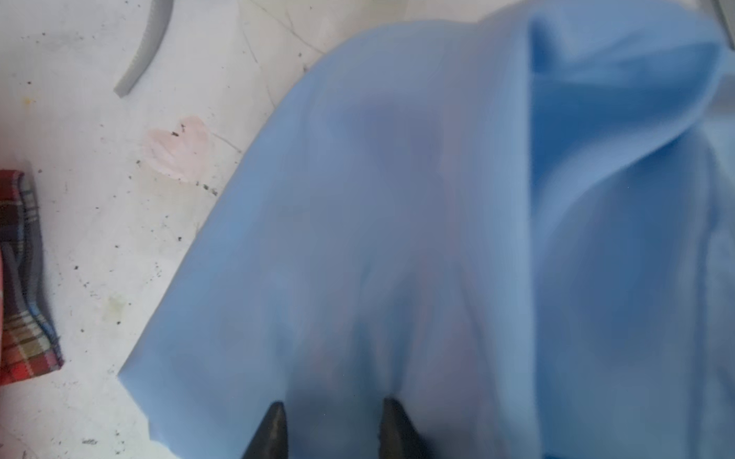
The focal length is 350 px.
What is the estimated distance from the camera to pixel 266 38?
18.3 centimetres

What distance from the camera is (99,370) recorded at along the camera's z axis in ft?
0.592

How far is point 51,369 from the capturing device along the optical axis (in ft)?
0.570

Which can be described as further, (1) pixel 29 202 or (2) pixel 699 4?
(2) pixel 699 4

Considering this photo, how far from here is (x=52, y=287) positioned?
0.177 metres

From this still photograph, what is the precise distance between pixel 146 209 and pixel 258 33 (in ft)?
0.354

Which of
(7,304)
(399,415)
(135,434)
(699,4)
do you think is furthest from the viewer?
(699,4)

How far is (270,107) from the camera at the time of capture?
18.5 cm

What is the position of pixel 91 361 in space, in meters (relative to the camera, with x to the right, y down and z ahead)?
(-0.151, 0.068, 0.180)

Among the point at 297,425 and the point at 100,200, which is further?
the point at 100,200

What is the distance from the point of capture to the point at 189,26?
0.588 ft

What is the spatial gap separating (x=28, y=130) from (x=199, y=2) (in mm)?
114

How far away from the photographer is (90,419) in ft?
0.594

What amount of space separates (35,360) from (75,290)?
38 mm

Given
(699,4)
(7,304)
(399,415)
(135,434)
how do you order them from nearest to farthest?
1. (399,415)
2. (7,304)
3. (135,434)
4. (699,4)

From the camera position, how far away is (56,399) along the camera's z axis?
179 mm

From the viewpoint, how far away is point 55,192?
175 millimetres

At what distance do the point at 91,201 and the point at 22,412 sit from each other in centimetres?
11.5

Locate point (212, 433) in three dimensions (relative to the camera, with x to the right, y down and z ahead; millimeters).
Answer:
(-49, 59, 107)

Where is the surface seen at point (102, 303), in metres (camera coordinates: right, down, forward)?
(-0.145, 0.038, 0.179)

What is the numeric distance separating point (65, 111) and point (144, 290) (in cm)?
10.2

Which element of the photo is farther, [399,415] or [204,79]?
[204,79]
